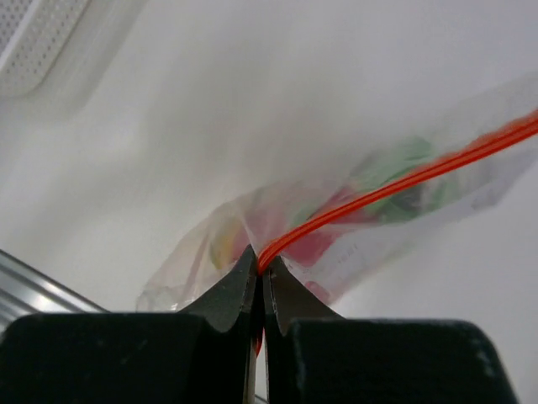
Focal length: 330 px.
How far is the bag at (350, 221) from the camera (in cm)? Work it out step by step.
True size ≈ 13.8 cm
Endpoints: (328, 169), (371, 270)
Size in the image = √((371 - 328)² + (270 - 169)²) = 110 px
Depth = focal length × true size / size in the image = 330 × 13.8 / 110 = 41.4 cm
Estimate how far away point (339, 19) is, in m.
0.41
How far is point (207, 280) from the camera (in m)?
0.42
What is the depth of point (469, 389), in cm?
3.0
